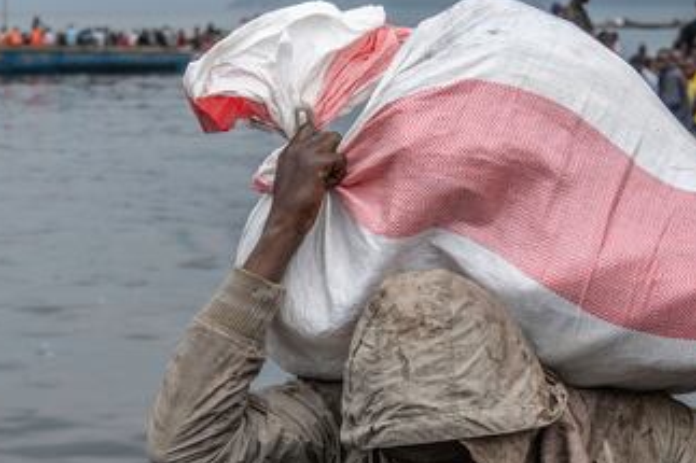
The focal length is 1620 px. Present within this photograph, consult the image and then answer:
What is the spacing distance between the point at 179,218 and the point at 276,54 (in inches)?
702

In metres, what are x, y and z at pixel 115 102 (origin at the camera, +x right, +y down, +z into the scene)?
(-6.01, -3.34, 42.05)

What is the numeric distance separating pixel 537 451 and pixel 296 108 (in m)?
0.61

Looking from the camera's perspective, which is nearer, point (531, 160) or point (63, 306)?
point (531, 160)

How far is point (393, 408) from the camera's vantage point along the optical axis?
2.07 meters

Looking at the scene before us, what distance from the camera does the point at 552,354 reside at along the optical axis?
7.36 ft

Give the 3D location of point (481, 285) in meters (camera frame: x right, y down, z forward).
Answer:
(0.18, 0.07, 2.20)

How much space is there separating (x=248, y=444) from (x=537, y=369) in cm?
45

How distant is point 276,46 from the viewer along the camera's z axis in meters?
2.43

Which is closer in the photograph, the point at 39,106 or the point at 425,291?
the point at 425,291

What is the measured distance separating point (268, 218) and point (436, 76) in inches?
12.3

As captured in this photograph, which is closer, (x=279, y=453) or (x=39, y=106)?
(x=279, y=453)

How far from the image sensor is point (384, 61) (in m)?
2.45

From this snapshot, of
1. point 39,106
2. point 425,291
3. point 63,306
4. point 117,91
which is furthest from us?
point 117,91

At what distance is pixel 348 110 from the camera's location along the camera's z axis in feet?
8.00

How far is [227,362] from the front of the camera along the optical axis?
2.26 metres

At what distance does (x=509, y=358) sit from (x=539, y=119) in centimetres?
35

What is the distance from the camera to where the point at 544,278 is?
2.18 meters

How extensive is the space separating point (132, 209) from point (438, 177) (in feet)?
62.5

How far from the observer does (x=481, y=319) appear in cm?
211

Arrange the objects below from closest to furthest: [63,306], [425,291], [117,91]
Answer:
[425,291] < [63,306] < [117,91]

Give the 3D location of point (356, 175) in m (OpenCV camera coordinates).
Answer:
(0.01, -0.08, 2.28)

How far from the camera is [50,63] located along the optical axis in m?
50.8
